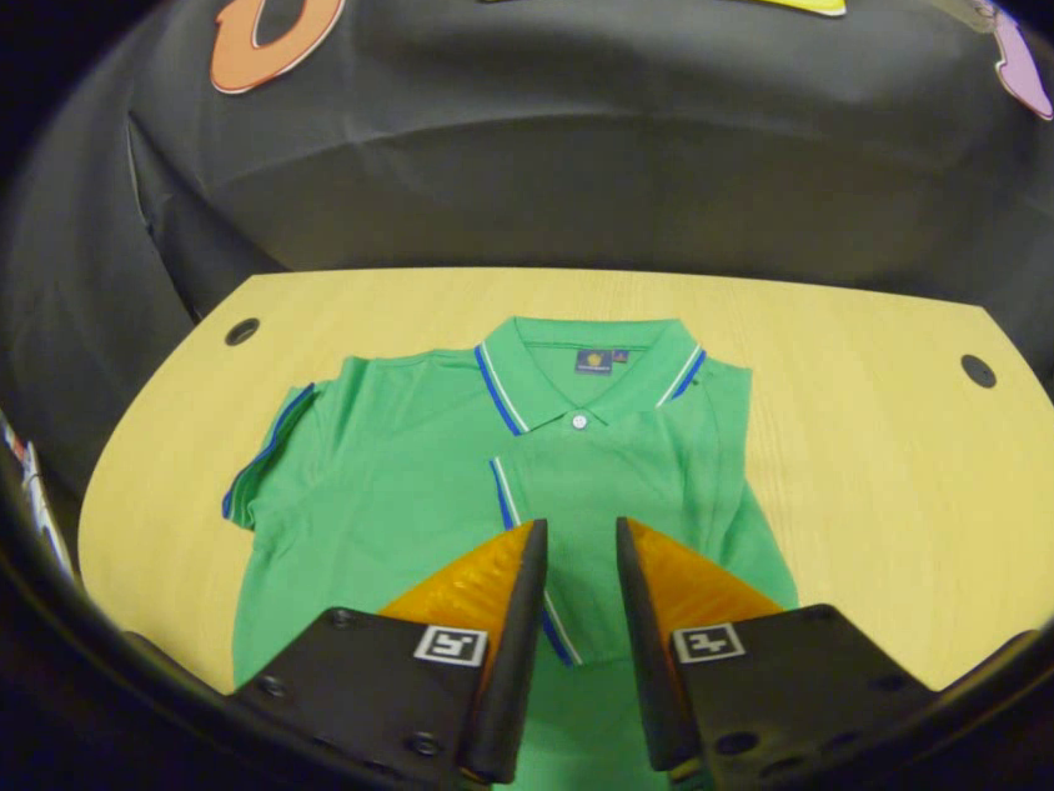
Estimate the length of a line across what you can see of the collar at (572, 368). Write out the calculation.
True size ≈ 17.8 cm
Edge pixels: (484, 379), (704, 353)
Size in the image = √((704 − 484)² + (379 − 353)²) = 222 px
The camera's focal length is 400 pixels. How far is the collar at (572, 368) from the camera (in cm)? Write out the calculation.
Depth = focal length × true size / size in the image = 400 × 17.8 / 222 = 32.1 cm
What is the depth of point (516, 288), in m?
0.42
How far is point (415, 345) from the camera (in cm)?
34.1
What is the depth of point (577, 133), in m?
0.33
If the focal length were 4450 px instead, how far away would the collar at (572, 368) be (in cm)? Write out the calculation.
Depth = focal length × true size / size in the image = 4450 × 17.8 / 222 = 356.8 cm
